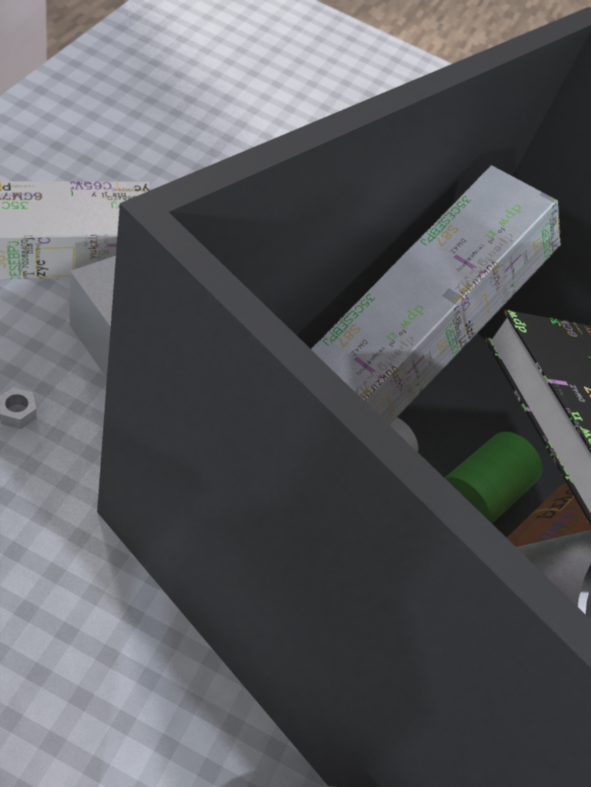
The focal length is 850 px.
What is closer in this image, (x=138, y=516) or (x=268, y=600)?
(x=268, y=600)

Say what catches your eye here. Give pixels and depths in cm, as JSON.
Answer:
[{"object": "nut", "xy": [18, 416], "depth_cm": 46.6}, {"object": "cylinder", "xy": [497, 474], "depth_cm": 47.9}]

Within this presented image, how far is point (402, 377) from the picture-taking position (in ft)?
1.333

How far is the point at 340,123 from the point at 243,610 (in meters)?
0.210

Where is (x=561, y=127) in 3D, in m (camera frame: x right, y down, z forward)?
(0.148, -0.149, 0.473)

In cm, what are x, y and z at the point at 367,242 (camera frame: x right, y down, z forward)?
(3.6, -7.6, 42.5)

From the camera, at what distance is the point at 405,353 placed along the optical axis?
1.306 ft

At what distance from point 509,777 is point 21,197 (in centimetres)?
42.4

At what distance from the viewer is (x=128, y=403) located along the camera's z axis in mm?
355

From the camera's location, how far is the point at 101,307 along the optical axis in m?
0.475

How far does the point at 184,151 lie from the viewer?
642mm

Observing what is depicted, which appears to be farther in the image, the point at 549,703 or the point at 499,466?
the point at 499,466

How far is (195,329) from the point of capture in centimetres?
28.5

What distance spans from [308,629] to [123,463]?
0.120 meters

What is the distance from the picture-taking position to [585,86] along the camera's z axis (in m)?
0.452

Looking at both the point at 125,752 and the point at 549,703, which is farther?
the point at 125,752

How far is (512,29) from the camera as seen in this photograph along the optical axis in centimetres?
213.0

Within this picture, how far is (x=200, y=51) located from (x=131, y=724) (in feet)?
1.815
